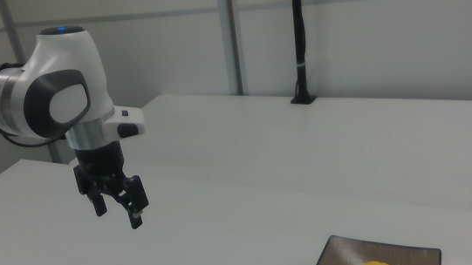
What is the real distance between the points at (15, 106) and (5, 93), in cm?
2.6
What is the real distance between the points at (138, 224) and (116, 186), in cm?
8.1
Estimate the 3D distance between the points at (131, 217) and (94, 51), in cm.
28.4
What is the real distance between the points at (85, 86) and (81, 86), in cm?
1.3
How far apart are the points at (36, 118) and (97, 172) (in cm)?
17.4
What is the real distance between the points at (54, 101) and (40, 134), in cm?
5.2
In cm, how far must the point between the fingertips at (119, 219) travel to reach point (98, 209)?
4.6
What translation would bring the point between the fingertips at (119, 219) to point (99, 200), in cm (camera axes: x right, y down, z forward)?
-3.7, -3.4, 1.1
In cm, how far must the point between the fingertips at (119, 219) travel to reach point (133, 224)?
5.2
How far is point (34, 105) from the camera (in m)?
0.708
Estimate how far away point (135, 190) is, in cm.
88.7
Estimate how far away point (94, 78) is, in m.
0.789
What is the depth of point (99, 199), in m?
0.978
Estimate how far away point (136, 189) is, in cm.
88.8
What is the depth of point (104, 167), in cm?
86.6
